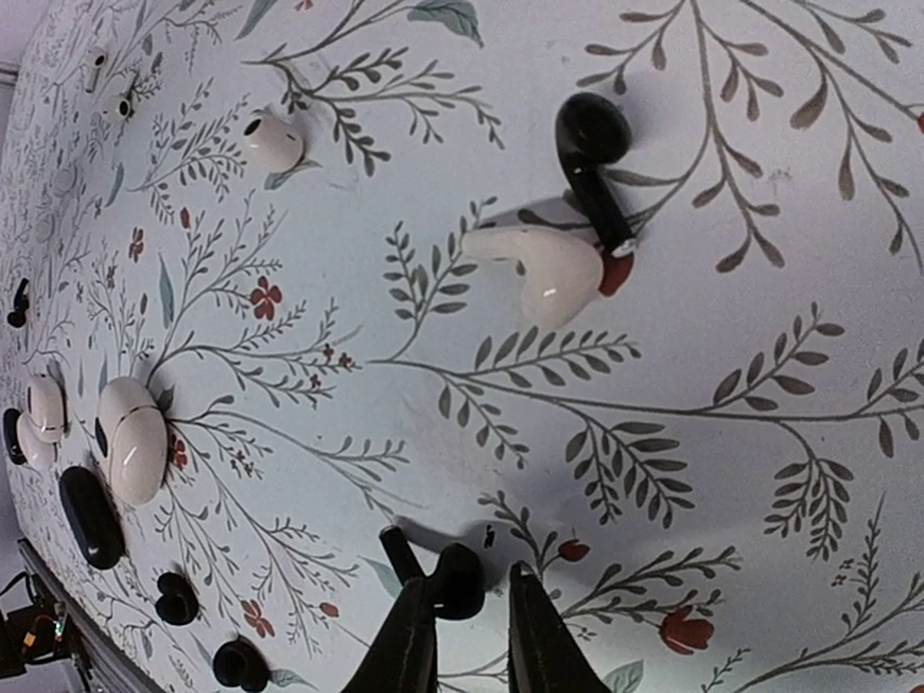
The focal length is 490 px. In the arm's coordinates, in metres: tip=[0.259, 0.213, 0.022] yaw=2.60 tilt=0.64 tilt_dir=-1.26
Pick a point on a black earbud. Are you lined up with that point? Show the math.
Black earbud: at (592, 129)
Going straight down, the gripper lands at: (503, 564)
Offset right in the picture ≈ 0.025 m
Offset up in the picture ≈ 0.090 m
Picture right, in the arm's axes = (cos(yaw), sin(yaw)) = (cos(2.60), sin(2.60)) = (-0.857, 0.516)
Picture up, in the arm's axes = (-sin(yaw), cos(yaw)) = (-0.516, -0.857)
Move = offset right × picture right + offset up × picture up = 0.025 × (-0.857, 0.516) + 0.090 × (-0.516, -0.857) = (-0.068, -0.064) m
New position = tip + move = (0.259, 0.213) + (-0.068, -0.064) = (0.191, 0.149) m
Distance to move = √((-0.068)² + (-0.064)²) = 0.093 m
Lined up (within 0.02 m)? 0.093 ≥ 0.02, so no
